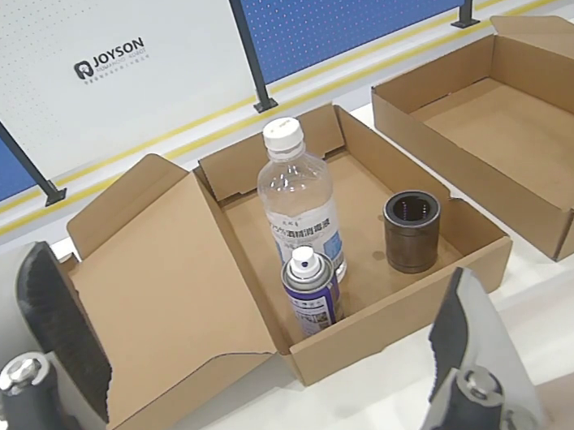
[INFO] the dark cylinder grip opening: 4.8 centimetres
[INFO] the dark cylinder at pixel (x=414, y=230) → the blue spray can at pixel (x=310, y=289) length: 12.1 centimetres
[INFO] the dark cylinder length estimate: 8.2 centimetres
